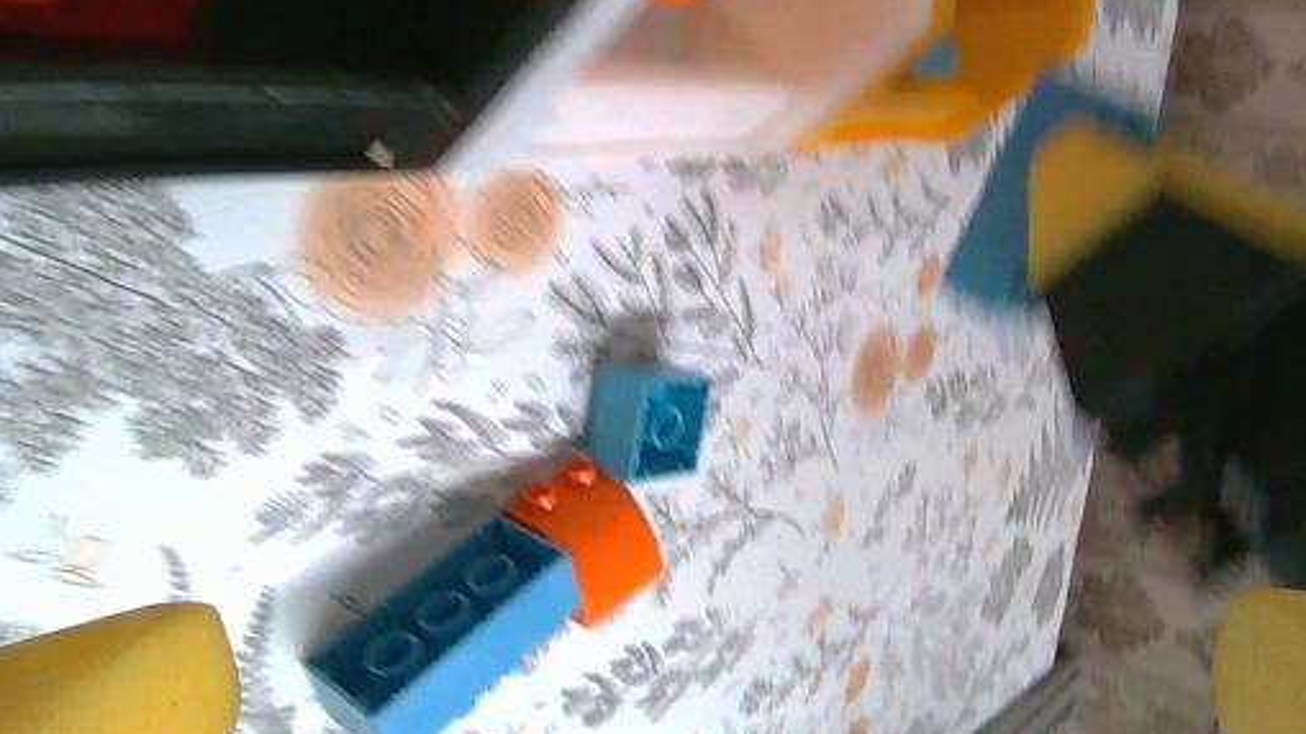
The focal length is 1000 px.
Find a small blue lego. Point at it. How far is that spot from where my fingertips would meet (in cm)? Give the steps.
Where the fingertips would meet: at (723, 642), depth ≈ 9.4 cm
Small blue lego: at (647, 417), depth ≈ 30.3 cm
Forward = object depth − fingertip depth = 30.3 − 9.4 = 20.9 cm
Right of the fingertips ≈ -1.9 cm
Down from the fingertips ≈ 0.8 cm
Distance = √(forward² + right² + down²) = √(20.9² + (-1.9)² + 0.8²) = 21.0 cm
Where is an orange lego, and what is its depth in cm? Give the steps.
Location: (583, 512)
Edges: (552, 480), (632, 596)
Span in the image = √((632 − 552)² + (596 − 480)²) = 141 px
Physical span ≈ 4.1 cm
Distance = focal length × physical span ÷ span in the image = 1000 × 4.1 ÷ 141 = 29.1 cm
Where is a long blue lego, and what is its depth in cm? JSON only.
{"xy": [989, 260], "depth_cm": 26.4}
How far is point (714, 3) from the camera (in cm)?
29.9
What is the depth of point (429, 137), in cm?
19.3
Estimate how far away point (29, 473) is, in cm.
19.1
